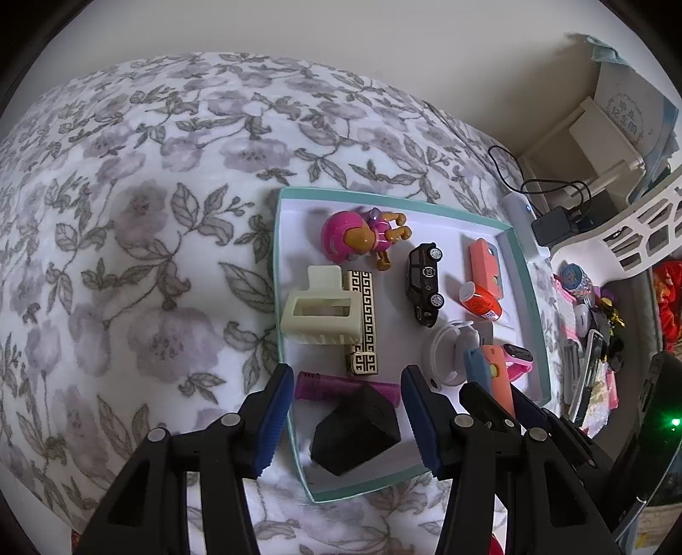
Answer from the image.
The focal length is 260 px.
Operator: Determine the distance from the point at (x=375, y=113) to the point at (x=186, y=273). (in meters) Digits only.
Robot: 0.327
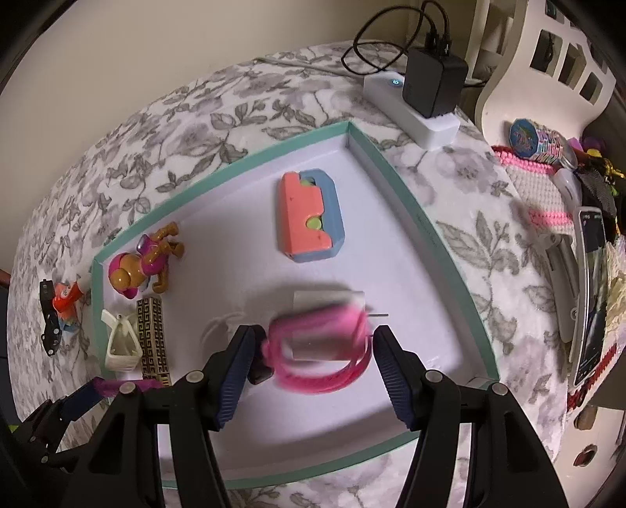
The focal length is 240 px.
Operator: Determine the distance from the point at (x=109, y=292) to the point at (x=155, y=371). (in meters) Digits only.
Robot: 0.113
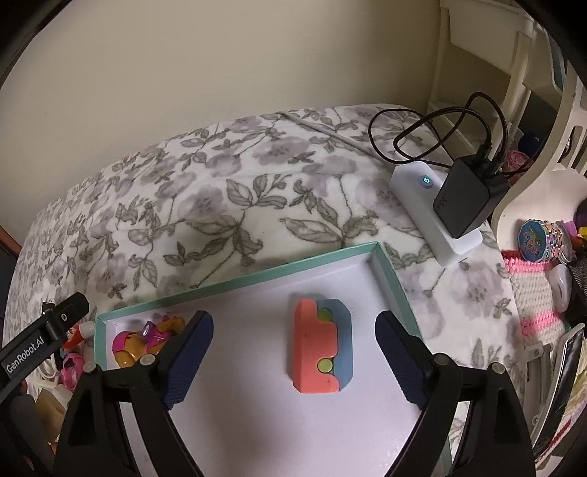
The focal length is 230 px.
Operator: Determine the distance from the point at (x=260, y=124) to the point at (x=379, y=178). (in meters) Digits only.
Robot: 0.218
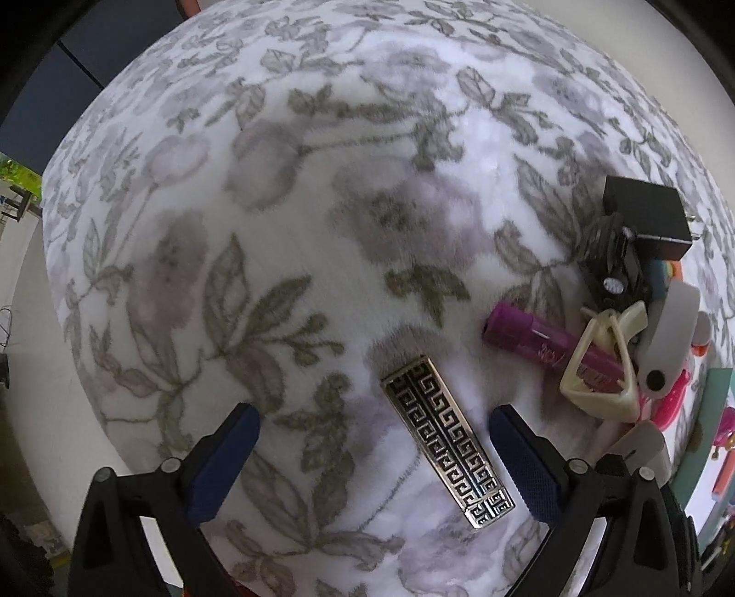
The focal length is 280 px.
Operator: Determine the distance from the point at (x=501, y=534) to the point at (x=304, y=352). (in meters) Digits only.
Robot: 0.134
